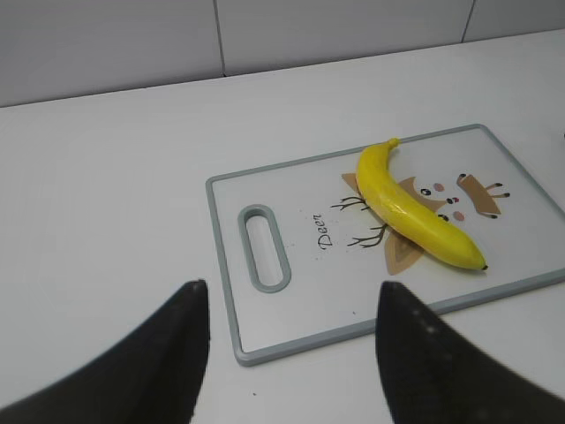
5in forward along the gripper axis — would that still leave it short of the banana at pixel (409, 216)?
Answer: yep
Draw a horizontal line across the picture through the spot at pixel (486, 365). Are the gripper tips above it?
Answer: yep
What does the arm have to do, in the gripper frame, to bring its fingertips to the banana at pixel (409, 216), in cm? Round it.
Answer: 12cm right, then 10cm down, then 30cm forward
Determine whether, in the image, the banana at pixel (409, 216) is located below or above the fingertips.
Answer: above
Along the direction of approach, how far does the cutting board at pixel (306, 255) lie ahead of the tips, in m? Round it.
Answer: roughly 0.30m
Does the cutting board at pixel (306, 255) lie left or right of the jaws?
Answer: right
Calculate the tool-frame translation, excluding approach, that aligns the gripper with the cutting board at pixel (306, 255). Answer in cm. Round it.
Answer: 2cm right, then 14cm down
